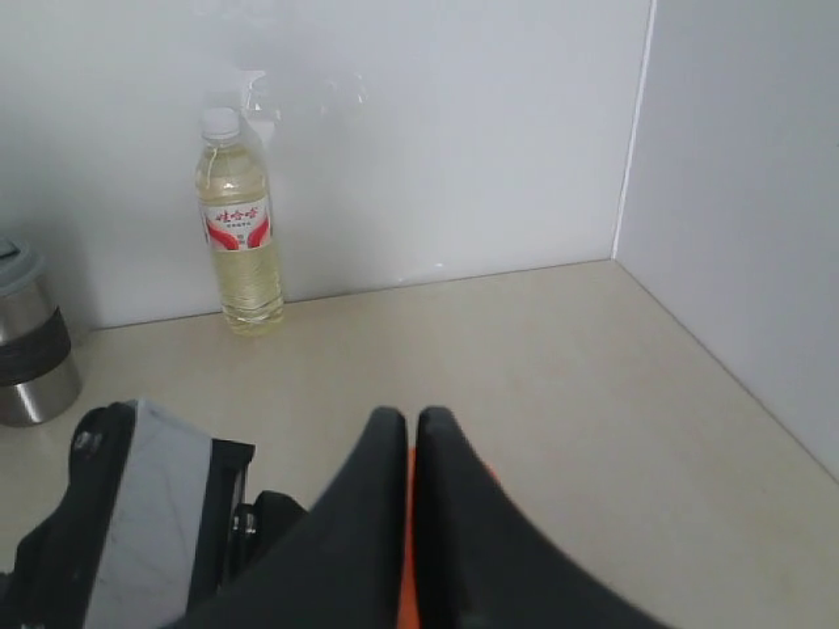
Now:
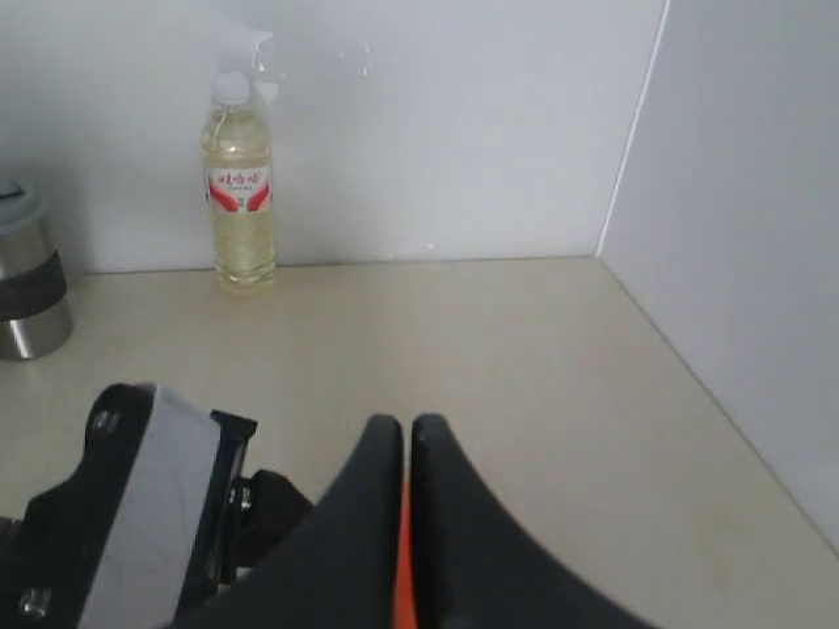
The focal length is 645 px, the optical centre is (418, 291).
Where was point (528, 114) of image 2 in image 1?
[526, 120]
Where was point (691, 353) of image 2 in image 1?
[725, 347]
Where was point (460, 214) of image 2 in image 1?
[467, 229]
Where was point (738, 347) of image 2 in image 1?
[776, 336]
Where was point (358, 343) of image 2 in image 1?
[375, 372]
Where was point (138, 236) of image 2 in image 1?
[141, 286]
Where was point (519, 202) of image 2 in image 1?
[526, 211]
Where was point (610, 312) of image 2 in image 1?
[634, 314]
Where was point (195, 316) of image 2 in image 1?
[206, 361]
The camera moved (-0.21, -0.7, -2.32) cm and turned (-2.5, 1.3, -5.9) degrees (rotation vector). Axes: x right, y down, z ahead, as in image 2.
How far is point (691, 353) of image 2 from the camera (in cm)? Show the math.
Match in image 1: (725, 347)
Lens distortion: small
With the camera's turn undone = (725, 347) rotated by (2.5, -1.3, 5.9) degrees = (700, 348)
Disparity in x = 700 - 691 = 9 px, too small to triangulate
Depth ≈ 62.0 cm
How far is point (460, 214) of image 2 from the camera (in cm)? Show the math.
Match in image 1: (467, 229)
Lens distortion: small
With the camera's turn undone = (467, 229) rotated by (2.5, -1.3, 5.9) degrees = (460, 205)
Disparity in y = 205 - 214 = -9 px, too small to triangulate
Depth ≈ 73.5 cm
